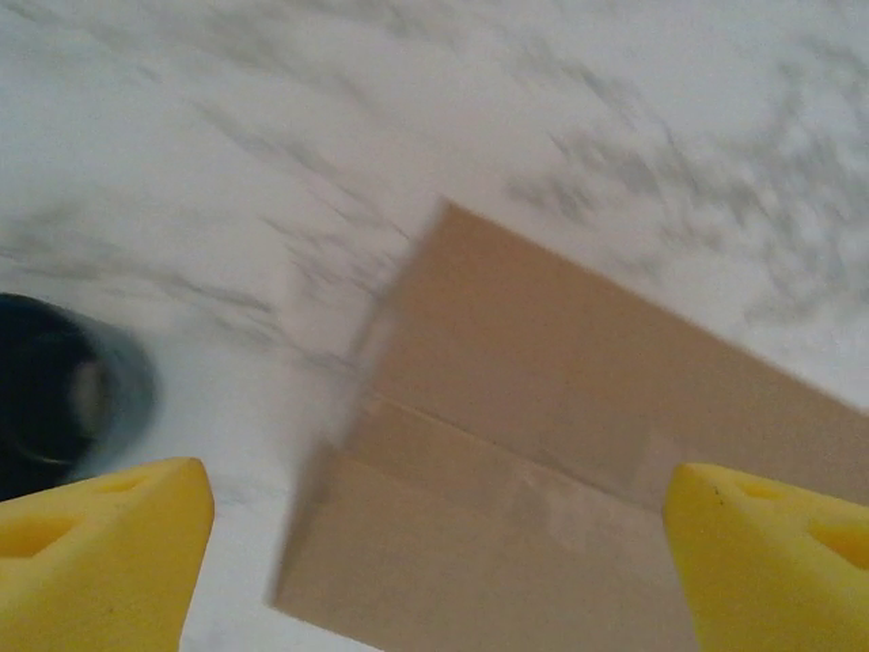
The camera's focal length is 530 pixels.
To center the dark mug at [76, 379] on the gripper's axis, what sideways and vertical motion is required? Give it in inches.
Left by 8 inches / down by 4 inches
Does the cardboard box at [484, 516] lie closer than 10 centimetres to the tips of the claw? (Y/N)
Y
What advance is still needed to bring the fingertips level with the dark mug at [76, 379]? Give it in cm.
Roughly 16 centimetres
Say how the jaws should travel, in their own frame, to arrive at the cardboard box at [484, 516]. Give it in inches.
Right by 1 inch / down by 2 inches / forward by 2 inches
